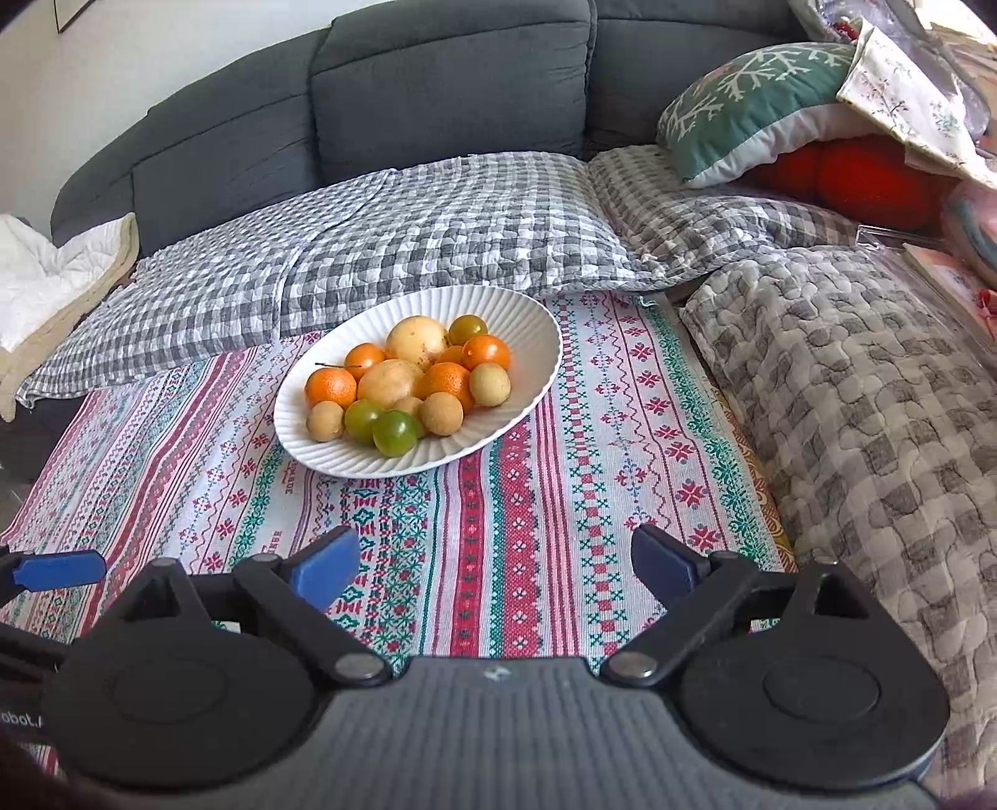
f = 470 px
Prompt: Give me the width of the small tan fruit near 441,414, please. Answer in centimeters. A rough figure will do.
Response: 3 cm

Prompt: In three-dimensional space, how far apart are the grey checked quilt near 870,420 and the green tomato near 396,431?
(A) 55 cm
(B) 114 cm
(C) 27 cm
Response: (C)

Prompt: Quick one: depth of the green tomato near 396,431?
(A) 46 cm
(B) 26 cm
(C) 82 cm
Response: (B)

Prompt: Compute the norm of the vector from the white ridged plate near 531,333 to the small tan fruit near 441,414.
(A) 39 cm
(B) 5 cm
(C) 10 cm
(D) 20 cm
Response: (C)

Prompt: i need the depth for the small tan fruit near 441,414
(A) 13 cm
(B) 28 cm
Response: (B)

